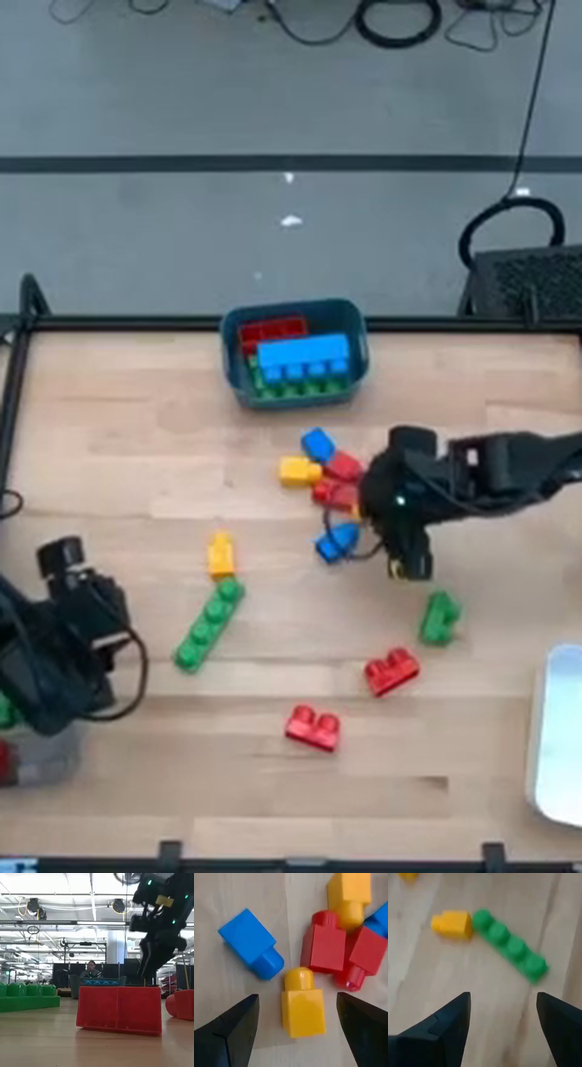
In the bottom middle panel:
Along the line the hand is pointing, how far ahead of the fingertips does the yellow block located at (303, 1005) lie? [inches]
1
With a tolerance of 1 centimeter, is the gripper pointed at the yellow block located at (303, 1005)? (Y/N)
N.
